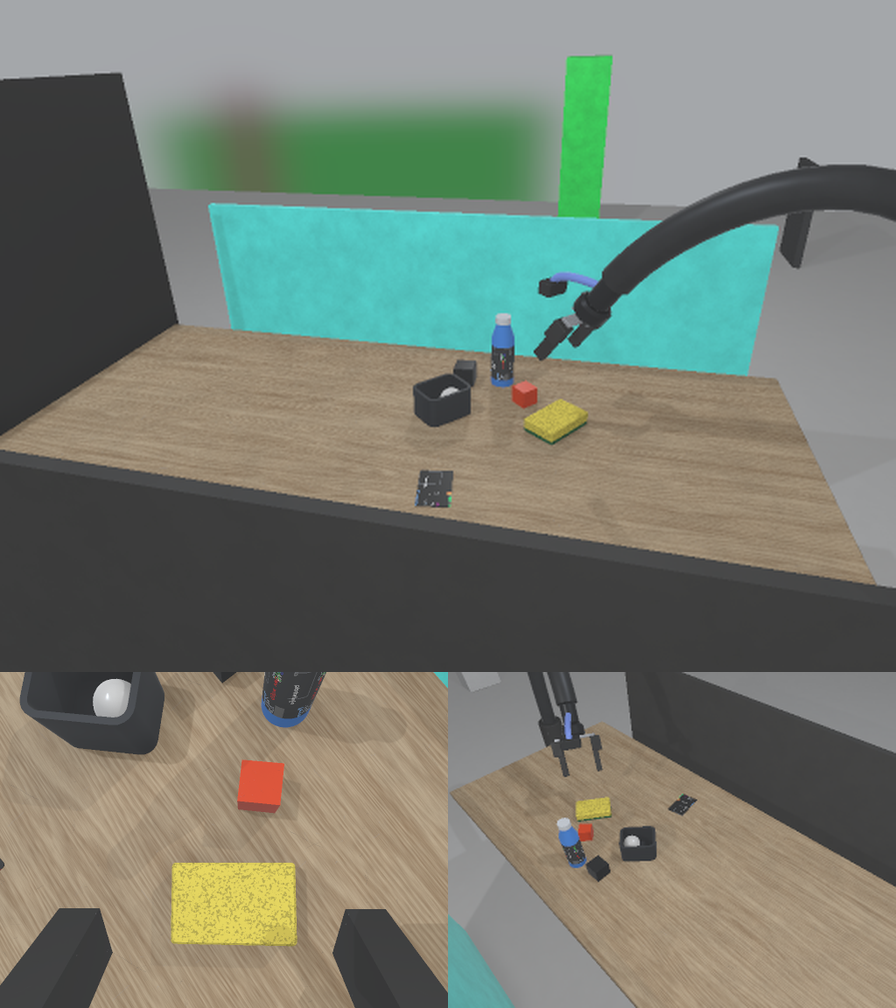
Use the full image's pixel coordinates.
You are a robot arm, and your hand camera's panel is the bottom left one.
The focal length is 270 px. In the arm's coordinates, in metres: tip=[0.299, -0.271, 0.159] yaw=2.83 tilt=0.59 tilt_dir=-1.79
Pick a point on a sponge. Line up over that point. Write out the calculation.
Sponge: pixel (233, 904)
Spot straight below the gripper: (233, 890)
Gap right in the image ≈ 0.000 m
Gap up in the image ≈ -0.010 m
Image right, in the arm's axes = (cos(yaw), sin(yaw)) = (cos(2.83), sin(2.83)) = (-0.952, 0.307)
Image up, in the arm's axes = (-sin(yaw), cos(yaw)) = (-0.307, -0.952)
Move = gap right · image right + gap up · image up = 0.000 · (-0.952, 0.307) + (-0.010) · (-0.307, -0.952) = (0.003, 0.010) m
Goal = tip + move = (0.299, -0.271) + (0.003, 0.010) = (0.302, -0.261) m
Length of the move = √(0.003² + 0.010²) = 0.010 m
Lined up to begin with (within 0.02 m)? 0.010 < 0.02, so yes
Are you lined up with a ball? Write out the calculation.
Ball: pixel (111, 698)
Spot straight below the gripper: (233, 890)
Gap right in the image ≈ -0.096 m
Gap up in the image ≈ 0.153 m
Image right, in the arm's axes = (cos(yaw), sin(yaw)) = (cos(2.83), sin(2.83)) = (-0.952, 0.307)
Image up, in the arm's axes = (-sin(yaw), cos(yaw)) = (-0.307, -0.952)
Move = gap right · image right + gap up · image up = -0.096 · (-0.952, 0.307) + 0.153 · (-0.307, -0.952) = (0.044, -0.175) m
Goal = tip + move = (0.299, -0.271) + (0.044, -0.175) = (0.343, -0.446) m
Length of the move = √(0.044² + (-0.175)²) = 0.180 m
Lined up (within 0.02 m)? 0.180 ≥ 0.02, so no
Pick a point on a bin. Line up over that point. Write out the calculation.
Bin: pixel (78, 699)
Spot straight below the gripper: (233, 890)
Gap right in the image ≈ -0.152 m
Gap up in the image ≈ 0.181 m
Image right, in the arm's axes = (cos(yaw), sin(yaw)) = (cos(2.83), sin(2.83)) = (-0.952, 0.307)
Image up, in the arm's axes = (-sin(yaw), cos(yaw)) = (-0.307, -0.952)
Move = gap right · image right + gap up · image up = -0.152 · (-0.952, 0.307) + 0.181 · (-0.307, -0.952) = (0.089, -0.219) m
Goal = tip + move = (0.299, -0.271) + (0.089, -0.219) = (0.388, -0.490) m
Length of the move = √(0.089² + (-0.219)²) = 0.236 m
Lined up to begin with (within 0.02 m)? 0.236 ≥ 0.02, so no
